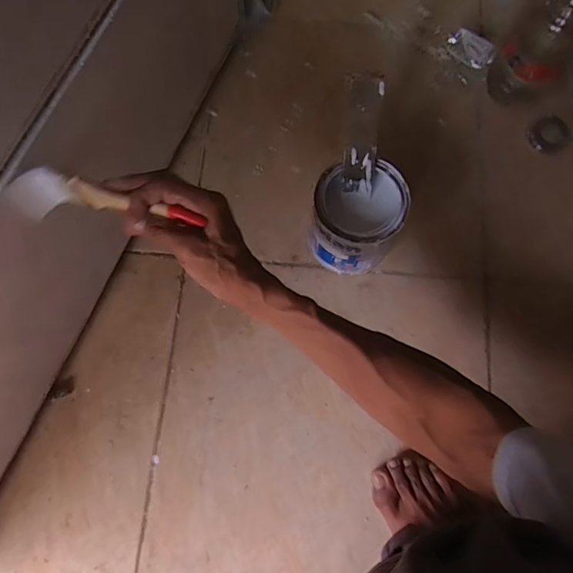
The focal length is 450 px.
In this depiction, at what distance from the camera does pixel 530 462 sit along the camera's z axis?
0.279m

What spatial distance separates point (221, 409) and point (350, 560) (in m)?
0.222

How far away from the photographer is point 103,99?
54.4cm

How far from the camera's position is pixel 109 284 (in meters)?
0.583

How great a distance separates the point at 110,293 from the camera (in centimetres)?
58.0

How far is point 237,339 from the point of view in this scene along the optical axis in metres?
0.570

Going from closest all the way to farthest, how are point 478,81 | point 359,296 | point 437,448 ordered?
point 437,448, point 359,296, point 478,81

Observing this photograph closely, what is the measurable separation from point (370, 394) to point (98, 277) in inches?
15.44

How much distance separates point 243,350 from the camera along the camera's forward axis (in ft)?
1.859

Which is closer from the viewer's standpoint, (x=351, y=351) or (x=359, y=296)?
(x=351, y=351)

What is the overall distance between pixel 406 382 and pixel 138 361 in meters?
0.349

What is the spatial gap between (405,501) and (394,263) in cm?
30.0

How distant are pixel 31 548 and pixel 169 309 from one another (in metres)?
0.310

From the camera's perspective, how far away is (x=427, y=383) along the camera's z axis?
35.5cm

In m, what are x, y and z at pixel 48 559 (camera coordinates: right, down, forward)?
(-0.268, 0.308, 0.502)

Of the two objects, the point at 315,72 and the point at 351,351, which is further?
the point at 315,72

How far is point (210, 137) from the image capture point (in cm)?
65.3

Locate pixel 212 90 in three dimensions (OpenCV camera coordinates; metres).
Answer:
(-0.113, -0.297, 0.674)

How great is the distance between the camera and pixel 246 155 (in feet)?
2.116

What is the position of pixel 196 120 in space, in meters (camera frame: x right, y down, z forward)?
(-0.132, -0.245, 0.657)

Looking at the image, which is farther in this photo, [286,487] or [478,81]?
[478,81]

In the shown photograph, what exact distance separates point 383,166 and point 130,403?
1.360ft

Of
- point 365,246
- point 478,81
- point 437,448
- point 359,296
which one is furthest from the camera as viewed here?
point 478,81
